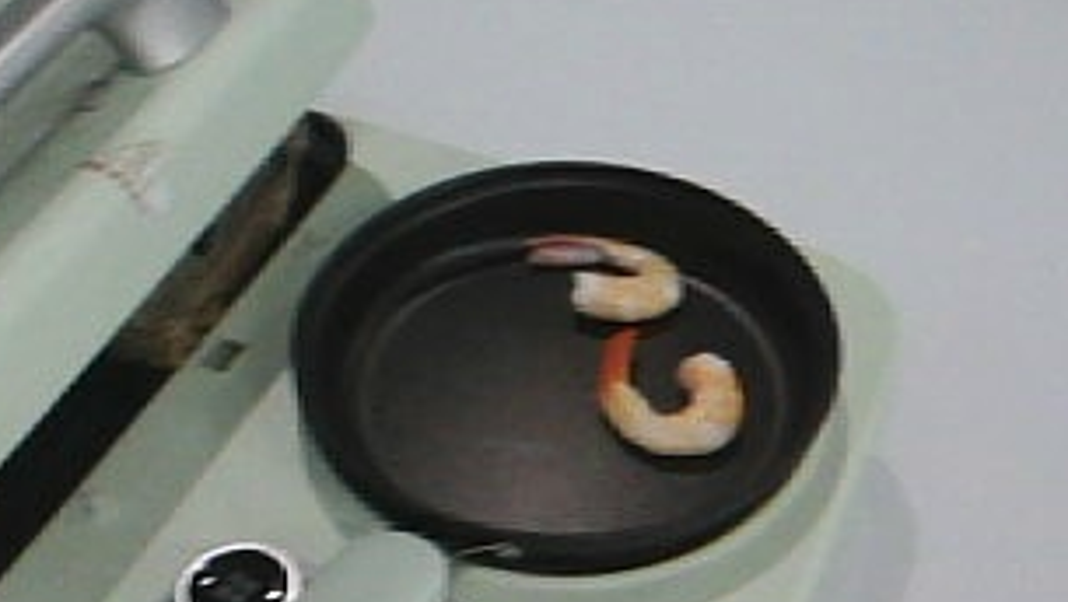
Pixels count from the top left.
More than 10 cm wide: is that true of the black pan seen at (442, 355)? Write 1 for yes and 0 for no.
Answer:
1
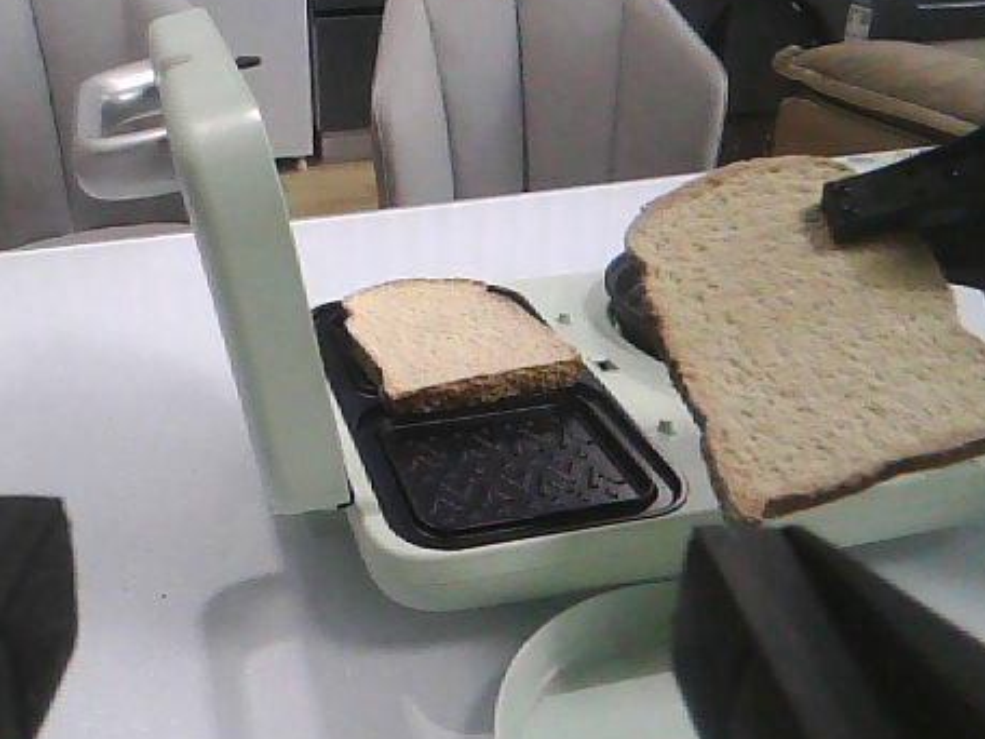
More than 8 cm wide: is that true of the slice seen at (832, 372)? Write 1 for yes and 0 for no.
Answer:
1
